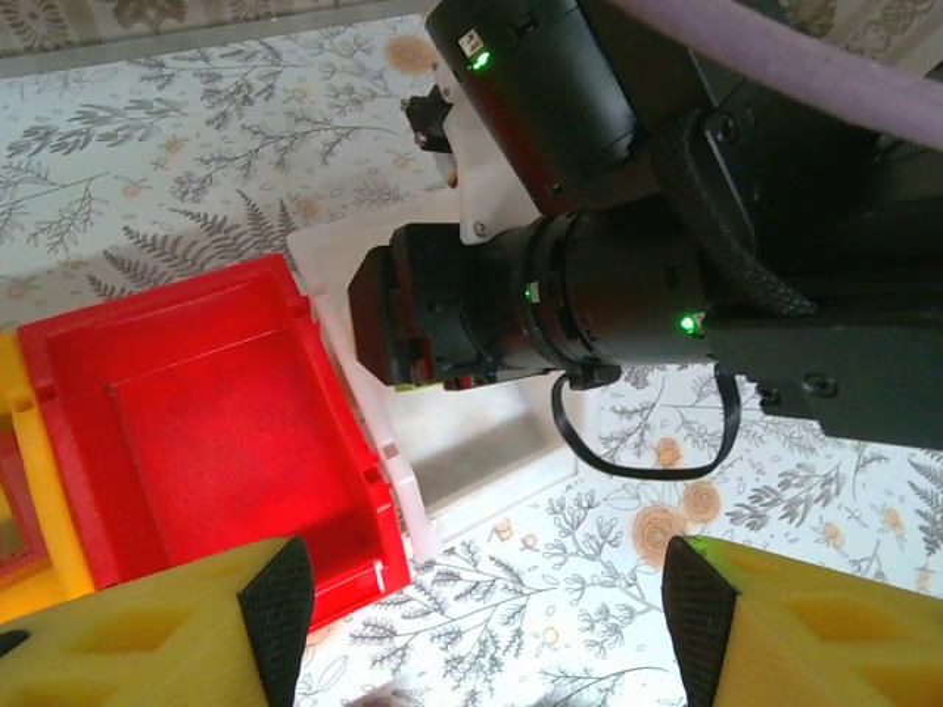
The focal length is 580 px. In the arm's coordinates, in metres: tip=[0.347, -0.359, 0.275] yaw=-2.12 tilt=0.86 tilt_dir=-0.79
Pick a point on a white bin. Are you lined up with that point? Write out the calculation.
White bin: at (466, 455)
Spot straight below the gripper: (374, 578)
Gap right in the image ≈ 0.056 m
Gap up in the image ≈ 0.072 m
Image right, in the arm's axes = (cos(yaw), sin(yaw)) = (cos(-2.12), sin(-2.12)) = (-0.522, -0.853)
Image up, in the arm's axes = (-sin(yaw), cos(yaw)) = (0.853, -0.522)
Move = gap right · image right + gap up · image up = 0.056 · (-0.522, -0.853) + 0.072 · (0.853, -0.522) = (0.032, -0.085) m
New position = tip + move = (0.347, -0.359) + (0.032, -0.085) = (0.379, -0.444) m
Length of the move = √(0.032² + (-0.085)²) = 0.091 m
Lined up (within 0.02 m)? 0.091 ≥ 0.02, so no
